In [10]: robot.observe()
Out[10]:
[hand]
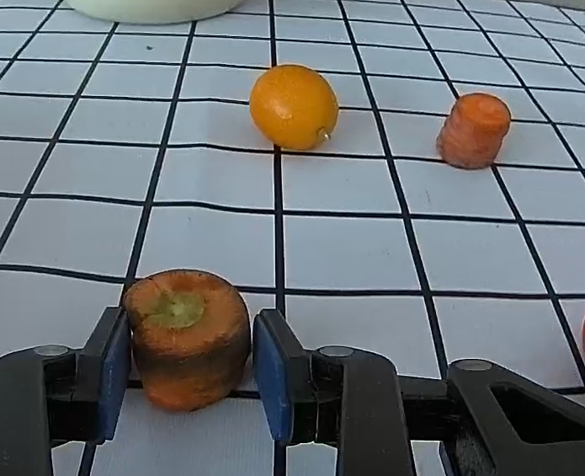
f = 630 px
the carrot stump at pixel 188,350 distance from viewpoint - 13.8 cm
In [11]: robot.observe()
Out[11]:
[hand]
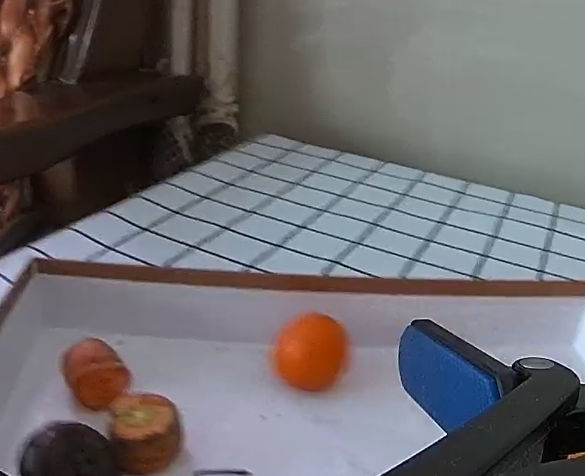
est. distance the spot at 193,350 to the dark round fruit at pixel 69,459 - 12.5 cm
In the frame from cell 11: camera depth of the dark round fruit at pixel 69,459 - 21.9 cm
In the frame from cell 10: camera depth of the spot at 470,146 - 25.3 cm
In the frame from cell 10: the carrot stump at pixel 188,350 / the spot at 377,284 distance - 8.3 cm
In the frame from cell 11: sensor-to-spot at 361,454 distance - 28.0 cm
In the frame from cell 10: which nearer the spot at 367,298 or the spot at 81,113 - the spot at 367,298
